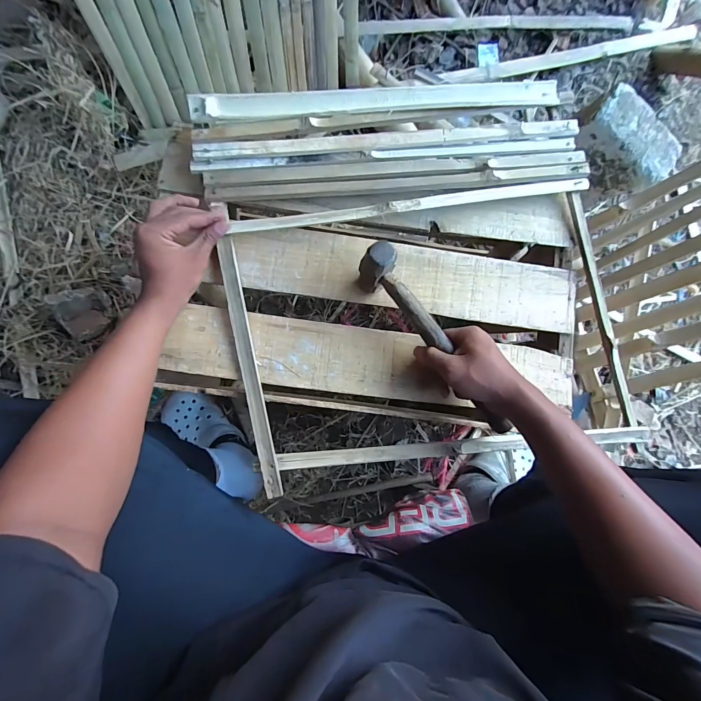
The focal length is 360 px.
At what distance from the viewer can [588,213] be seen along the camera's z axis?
0.854 meters

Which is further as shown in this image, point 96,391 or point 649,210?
point 649,210

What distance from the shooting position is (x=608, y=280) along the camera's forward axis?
80.6cm

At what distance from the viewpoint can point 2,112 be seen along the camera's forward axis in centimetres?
73.8

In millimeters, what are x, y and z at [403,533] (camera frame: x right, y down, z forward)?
(83, 287, 556)

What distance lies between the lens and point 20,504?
266 mm

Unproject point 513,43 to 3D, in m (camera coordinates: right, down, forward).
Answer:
(0.399, -0.751, 0.868)

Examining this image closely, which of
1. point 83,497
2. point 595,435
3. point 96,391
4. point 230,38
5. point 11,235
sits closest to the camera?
point 83,497

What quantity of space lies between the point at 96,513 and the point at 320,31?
868 millimetres

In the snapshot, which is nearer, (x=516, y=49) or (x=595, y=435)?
(x=595, y=435)

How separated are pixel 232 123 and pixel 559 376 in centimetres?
55.5

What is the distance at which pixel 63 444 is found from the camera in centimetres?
30.3

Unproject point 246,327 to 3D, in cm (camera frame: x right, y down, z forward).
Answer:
(-13.5, -2.9, 46.2)

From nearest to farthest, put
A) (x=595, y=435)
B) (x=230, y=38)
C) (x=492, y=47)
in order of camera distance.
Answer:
(x=595, y=435)
(x=230, y=38)
(x=492, y=47)

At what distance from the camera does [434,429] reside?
2.703 feet

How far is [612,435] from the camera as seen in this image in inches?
18.25

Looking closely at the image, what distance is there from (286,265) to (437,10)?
0.807m

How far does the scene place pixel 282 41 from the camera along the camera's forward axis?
0.691 metres

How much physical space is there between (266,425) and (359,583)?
0.679ft

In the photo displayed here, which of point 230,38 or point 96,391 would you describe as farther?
point 230,38

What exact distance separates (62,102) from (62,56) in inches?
3.04

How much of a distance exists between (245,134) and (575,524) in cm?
59.7

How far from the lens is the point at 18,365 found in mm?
710
